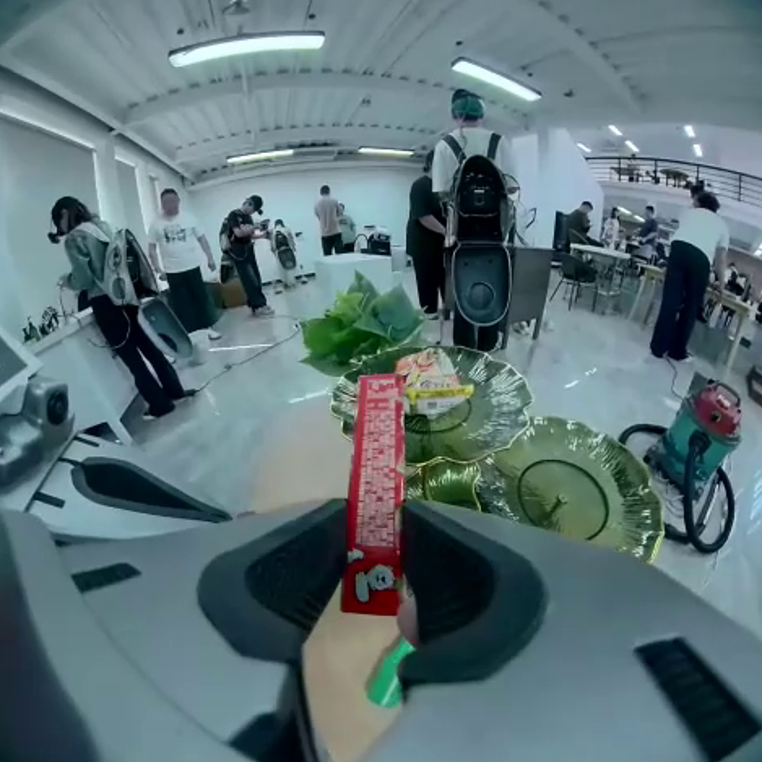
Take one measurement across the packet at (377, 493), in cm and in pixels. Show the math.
True size ~ 2.6 cm
Endpoints: (349, 492), (404, 495)
Size in pixels = sqrt((404 - 349)**2 + (495 - 492)**2) = 55 px
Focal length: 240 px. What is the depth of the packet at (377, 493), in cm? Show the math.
Distance = focal length * true size / size in pixels = 240 * 2.6 / 55 = 11.3 cm
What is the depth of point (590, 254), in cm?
235.1
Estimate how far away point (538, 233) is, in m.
3.39
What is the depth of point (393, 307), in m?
0.35
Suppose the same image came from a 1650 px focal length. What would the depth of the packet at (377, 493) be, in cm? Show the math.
Distance = focal length * true size / size in pixels = 1650 * 2.6 / 55 = 78.0 cm
